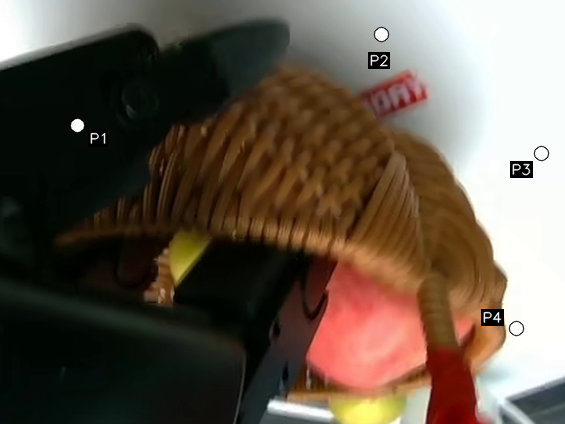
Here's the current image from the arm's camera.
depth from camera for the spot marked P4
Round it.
0.50 meters
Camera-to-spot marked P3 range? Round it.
0.30 meters
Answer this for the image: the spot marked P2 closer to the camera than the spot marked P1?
no
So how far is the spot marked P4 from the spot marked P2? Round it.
0.37 meters
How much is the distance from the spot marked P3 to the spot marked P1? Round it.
0.28 meters
